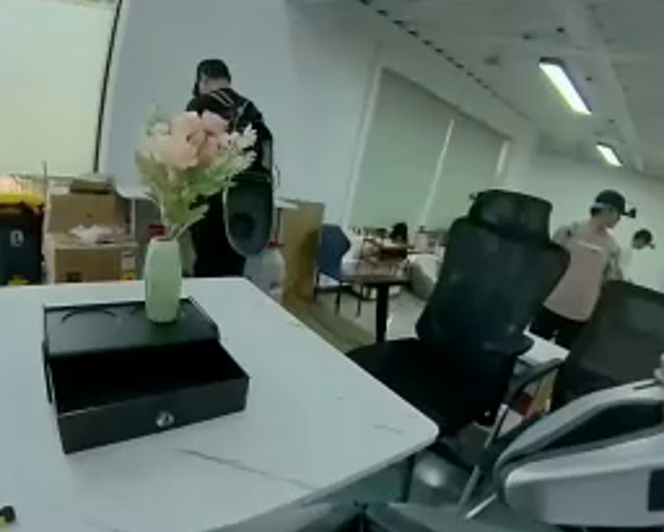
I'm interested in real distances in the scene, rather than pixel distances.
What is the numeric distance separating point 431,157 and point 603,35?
260.8cm

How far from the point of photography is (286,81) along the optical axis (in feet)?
10.832

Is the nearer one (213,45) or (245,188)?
(245,188)

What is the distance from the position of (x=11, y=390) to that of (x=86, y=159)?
9.417 ft

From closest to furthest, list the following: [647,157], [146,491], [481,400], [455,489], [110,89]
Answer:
[146,491] → [481,400] → [455,489] → [110,89] → [647,157]

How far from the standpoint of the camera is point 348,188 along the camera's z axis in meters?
4.183

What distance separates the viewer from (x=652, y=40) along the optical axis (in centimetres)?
219.7

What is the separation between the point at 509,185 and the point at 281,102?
3.842 meters

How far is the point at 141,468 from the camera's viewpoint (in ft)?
1.251

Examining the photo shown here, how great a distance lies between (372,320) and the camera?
12.503ft

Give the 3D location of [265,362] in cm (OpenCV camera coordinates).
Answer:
(-11.8, 16.7, 67.0)

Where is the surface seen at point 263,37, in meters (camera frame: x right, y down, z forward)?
(-0.572, -1.867, 3.015)

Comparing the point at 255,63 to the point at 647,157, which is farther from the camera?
the point at 647,157

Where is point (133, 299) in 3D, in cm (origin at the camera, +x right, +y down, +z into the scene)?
(-42.0, 6.5, 78.8)

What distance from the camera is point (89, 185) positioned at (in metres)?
2.339

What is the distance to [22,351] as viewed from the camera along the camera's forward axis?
531 millimetres

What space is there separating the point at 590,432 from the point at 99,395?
550mm

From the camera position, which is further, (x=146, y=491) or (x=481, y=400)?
(x=481, y=400)

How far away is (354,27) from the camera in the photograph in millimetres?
3496

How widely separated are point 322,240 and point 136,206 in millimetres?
1941

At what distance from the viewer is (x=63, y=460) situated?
359 mm

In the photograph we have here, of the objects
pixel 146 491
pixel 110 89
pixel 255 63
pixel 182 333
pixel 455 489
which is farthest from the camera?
pixel 255 63

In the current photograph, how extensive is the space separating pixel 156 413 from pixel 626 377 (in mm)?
1315
